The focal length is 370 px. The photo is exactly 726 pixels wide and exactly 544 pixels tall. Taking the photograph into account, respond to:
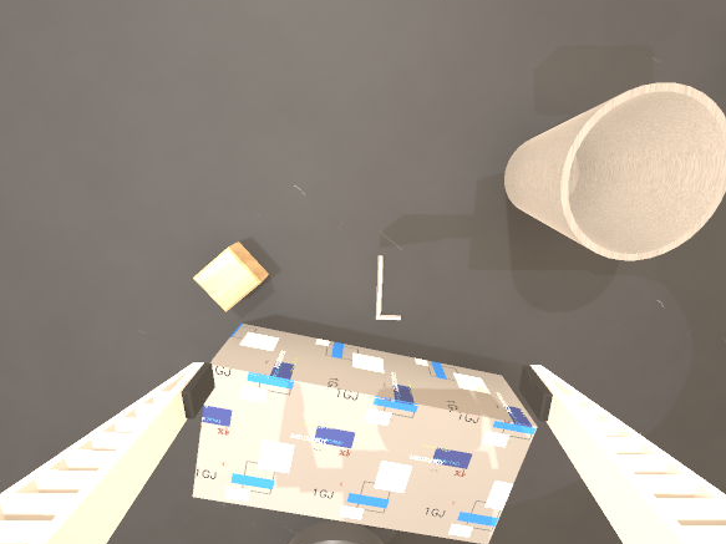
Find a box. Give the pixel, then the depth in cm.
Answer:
[359, 436], 21.2 cm

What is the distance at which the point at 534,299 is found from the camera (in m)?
0.25

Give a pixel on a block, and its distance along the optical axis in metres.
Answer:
(231, 275), 0.226 metres

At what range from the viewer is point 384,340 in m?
0.26

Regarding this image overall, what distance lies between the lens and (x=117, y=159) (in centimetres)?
22.9

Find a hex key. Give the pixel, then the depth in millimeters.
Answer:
(380, 294), 248 millimeters

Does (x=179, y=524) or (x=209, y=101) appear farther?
(x=179, y=524)

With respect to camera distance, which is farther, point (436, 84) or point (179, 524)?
point (179, 524)

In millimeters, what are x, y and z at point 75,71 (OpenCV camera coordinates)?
(-166, -116, 216)

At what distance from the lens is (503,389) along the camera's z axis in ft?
0.81

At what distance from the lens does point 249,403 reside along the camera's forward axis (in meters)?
0.21

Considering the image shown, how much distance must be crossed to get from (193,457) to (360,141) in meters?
0.27

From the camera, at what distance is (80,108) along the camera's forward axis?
22.1cm

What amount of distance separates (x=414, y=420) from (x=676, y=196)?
17.0 cm

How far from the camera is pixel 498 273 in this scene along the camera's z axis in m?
0.25

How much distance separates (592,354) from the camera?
0.26 metres

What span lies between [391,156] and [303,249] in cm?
8.2

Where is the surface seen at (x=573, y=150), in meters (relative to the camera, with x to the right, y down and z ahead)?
(0.083, -0.048, 0.144)

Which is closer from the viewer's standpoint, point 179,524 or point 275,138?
point 275,138

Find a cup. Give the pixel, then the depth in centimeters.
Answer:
[628, 172], 19.2 centimeters

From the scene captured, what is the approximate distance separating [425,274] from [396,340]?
52 mm
